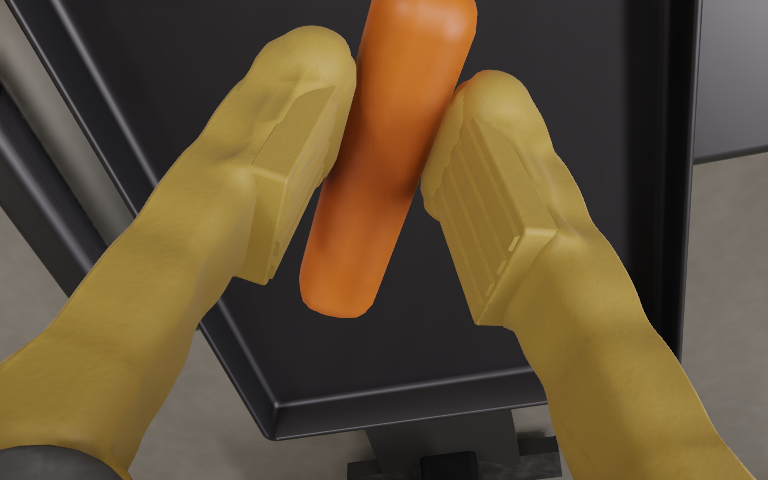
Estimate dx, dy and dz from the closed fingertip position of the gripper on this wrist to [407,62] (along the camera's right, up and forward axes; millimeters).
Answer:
(3, 6, -18)

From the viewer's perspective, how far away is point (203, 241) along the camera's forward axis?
0.09m

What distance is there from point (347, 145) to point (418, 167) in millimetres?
14

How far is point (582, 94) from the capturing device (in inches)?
16.77

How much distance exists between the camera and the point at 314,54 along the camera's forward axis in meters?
0.12

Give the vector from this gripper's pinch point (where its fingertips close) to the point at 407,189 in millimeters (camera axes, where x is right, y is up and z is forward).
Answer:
(3, -13, 2)

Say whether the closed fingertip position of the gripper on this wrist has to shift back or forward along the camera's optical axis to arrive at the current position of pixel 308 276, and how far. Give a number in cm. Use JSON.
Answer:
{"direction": "forward", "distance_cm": 2.0}

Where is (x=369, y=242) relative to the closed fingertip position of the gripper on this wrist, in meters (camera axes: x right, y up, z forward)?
(-0.004, -0.023, 0.009)

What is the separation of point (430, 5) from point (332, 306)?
0.07m

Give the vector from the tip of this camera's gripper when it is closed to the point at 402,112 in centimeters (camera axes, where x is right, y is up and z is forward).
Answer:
(0.2, -0.1, -1.1)

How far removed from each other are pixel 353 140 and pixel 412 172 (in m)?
0.01

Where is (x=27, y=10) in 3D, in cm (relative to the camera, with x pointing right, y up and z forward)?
(-18.3, 11.8, 36.4)

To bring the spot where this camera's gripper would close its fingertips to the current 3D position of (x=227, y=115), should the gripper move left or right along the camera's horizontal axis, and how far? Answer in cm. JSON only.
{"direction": "left", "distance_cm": 2.4}

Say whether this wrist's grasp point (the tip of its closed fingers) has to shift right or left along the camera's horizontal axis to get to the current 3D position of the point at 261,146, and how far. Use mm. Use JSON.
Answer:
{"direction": "left", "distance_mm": 19}

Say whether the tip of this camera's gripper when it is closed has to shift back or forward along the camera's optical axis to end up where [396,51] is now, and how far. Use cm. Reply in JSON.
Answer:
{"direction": "back", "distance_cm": 1.8}

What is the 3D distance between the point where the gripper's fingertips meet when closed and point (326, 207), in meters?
0.02

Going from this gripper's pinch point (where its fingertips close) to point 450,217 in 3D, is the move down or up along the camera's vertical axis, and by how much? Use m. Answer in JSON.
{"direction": "down", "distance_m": 0.019}

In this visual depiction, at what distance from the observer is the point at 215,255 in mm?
90

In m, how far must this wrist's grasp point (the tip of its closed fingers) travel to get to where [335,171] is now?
0.01

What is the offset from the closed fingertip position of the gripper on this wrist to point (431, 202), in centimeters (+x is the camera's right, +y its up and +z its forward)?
(0.8, -1.6, 0.1)
